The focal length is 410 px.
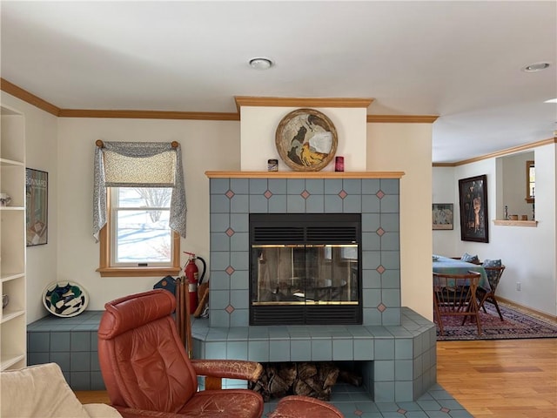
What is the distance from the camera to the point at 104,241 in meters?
4.11

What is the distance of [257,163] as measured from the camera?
369cm

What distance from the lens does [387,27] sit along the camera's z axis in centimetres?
226

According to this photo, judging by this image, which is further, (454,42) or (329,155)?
(329,155)

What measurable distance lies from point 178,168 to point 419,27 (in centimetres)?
262

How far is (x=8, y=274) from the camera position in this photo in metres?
2.73

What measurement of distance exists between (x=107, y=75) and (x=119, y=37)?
2.42 ft

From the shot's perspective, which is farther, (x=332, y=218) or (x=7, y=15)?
(x=332, y=218)

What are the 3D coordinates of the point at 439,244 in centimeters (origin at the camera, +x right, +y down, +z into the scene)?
(334, 73, 855)

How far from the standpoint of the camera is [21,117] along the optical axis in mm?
2764

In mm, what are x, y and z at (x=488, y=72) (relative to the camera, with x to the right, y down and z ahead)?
(1536, -995, 3004)

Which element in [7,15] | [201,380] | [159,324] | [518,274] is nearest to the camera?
[7,15]

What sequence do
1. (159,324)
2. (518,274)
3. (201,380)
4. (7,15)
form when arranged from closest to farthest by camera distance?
1. (7,15)
2. (159,324)
3. (201,380)
4. (518,274)

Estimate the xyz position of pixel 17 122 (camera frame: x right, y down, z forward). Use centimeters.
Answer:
(-176, -58, 277)

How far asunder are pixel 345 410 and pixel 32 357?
2.62m

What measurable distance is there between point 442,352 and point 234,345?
251cm

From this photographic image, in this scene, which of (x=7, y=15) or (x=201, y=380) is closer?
(x=7, y=15)

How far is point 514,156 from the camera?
23.5 ft

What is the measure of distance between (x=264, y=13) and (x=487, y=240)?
6675 mm

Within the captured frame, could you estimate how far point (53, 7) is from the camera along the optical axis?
204cm

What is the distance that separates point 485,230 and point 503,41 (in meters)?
5.67

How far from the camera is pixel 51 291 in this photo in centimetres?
392

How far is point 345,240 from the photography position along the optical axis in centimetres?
365
